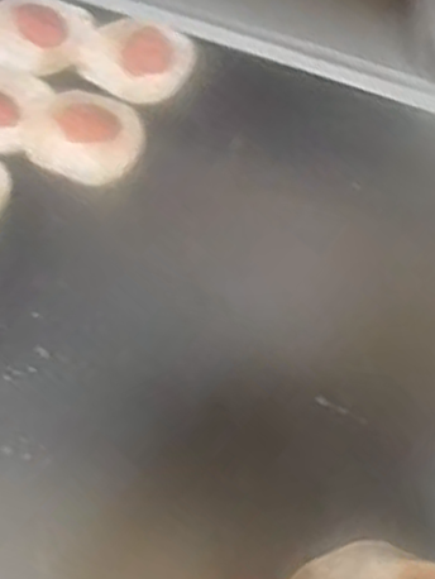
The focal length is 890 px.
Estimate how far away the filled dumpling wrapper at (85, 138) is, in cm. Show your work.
Edges: (35, 117), (139, 158)
Actual size ~ 8.4 cm
Size in pixels = sqrt((139 - 35)**2 + (158 - 117)**2) = 112 px
Depth = focal length * actual size / size in pixels = 890 * 8.4 / 112 = 66.8 cm
